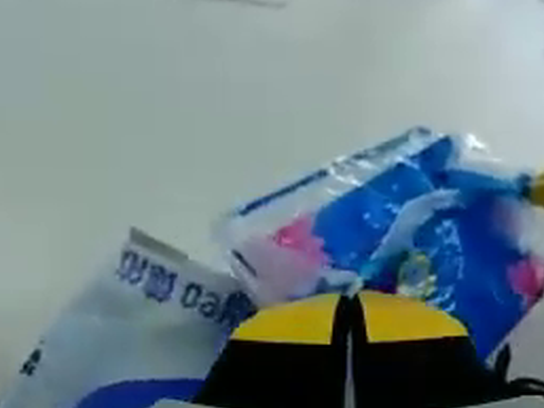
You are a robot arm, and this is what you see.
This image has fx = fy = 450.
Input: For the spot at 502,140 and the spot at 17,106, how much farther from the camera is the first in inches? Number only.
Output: 8.1
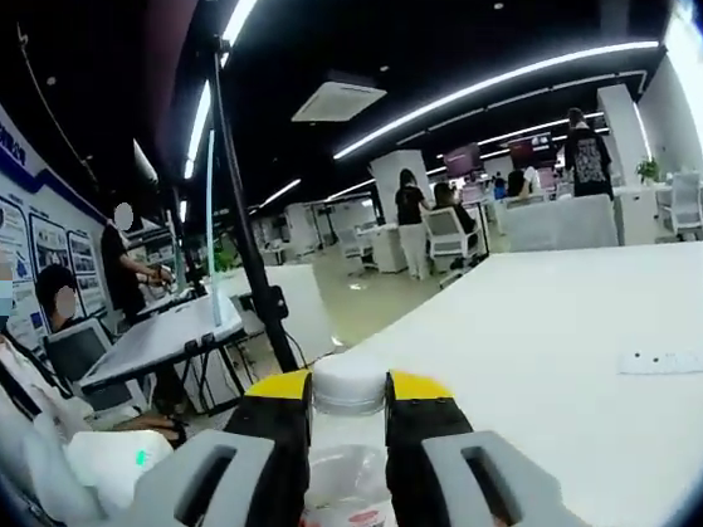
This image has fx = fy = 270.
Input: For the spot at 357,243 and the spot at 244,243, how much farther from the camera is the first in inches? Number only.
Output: 169.5
